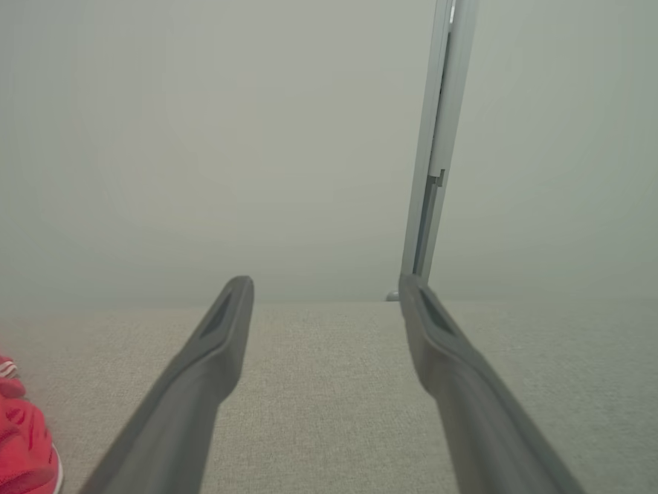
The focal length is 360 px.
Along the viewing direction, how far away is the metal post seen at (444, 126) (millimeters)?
698 mm

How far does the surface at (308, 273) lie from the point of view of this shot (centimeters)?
74.6 cm

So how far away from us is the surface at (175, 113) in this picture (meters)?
0.606 m

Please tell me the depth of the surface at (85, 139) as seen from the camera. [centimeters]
59.3 cm

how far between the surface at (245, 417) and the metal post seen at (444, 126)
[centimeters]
62.5 cm

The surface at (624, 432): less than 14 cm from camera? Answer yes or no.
no

